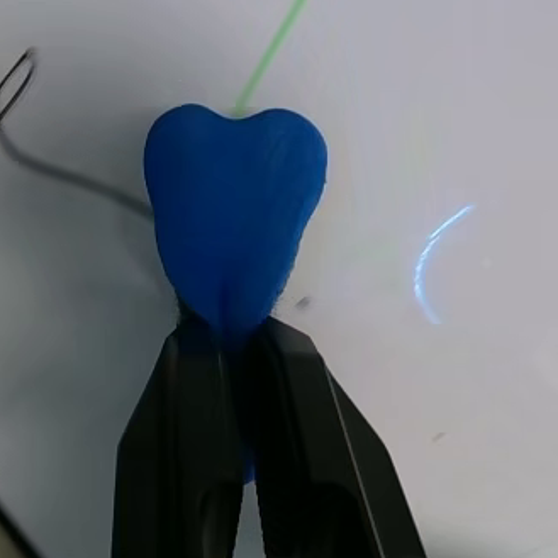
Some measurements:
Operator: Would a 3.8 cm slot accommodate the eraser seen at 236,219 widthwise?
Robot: Yes
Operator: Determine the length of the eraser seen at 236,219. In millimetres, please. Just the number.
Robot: 40
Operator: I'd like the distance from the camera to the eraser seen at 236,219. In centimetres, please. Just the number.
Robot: 11.8
